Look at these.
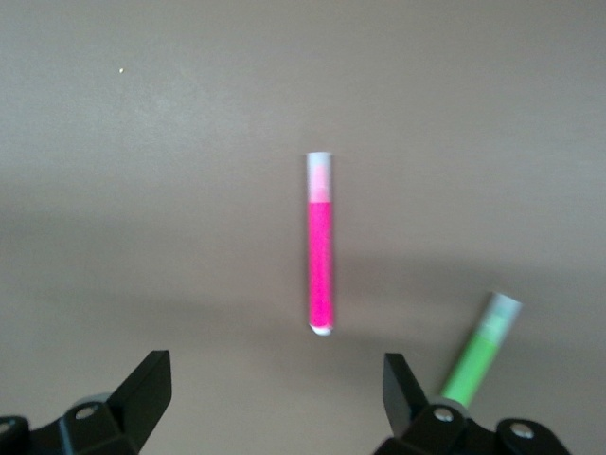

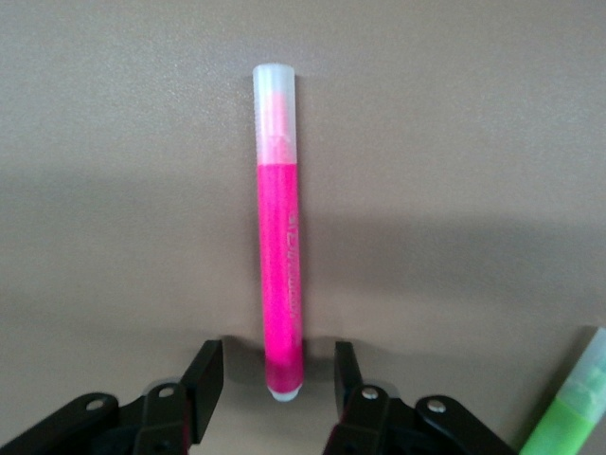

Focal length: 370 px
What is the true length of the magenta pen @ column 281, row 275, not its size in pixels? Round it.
roughly 13 centimetres
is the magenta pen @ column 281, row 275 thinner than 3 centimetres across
yes
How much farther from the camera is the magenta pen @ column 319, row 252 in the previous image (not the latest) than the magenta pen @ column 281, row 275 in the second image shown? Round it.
12 centimetres
